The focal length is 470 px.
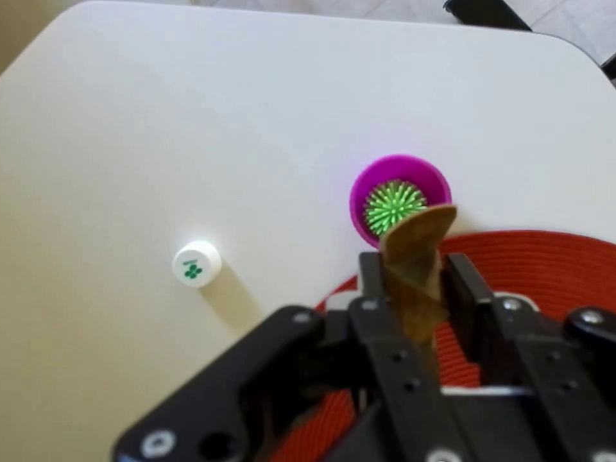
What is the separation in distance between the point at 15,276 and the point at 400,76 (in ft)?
1.035

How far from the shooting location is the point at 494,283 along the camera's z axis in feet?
0.994

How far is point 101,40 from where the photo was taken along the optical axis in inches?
12.53

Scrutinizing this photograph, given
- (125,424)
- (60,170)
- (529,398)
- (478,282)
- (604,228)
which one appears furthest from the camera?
(125,424)

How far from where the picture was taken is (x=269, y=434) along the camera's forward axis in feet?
0.352

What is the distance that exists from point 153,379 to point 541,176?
1.019 feet

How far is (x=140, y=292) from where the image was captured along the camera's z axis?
35.0 centimetres

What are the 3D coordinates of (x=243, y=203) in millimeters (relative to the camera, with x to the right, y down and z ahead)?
(-44, -19, 323)

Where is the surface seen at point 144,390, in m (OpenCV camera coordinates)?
(-0.124, 0.122, 0.367)

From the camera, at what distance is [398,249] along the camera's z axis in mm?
156

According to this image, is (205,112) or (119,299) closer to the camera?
(205,112)

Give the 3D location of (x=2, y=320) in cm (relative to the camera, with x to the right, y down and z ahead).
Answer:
(-23.5, 6.9, 37.6)

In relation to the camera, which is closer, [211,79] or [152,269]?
[211,79]

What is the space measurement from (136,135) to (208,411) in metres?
0.275

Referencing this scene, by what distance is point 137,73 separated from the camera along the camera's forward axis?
1.044ft

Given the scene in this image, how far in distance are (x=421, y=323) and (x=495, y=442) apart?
0.250 ft

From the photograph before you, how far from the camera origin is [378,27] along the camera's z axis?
28.6 centimetres

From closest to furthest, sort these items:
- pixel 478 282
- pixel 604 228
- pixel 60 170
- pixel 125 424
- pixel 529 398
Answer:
pixel 529 398, pixel 478 282, pixel 604 228, pixel 60 170, pixel 125 424

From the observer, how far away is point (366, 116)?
0.297m

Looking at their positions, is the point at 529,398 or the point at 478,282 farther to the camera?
the point at 478,282

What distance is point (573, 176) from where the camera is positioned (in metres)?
0.283

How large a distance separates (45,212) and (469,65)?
0.307m

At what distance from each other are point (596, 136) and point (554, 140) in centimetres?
2.4
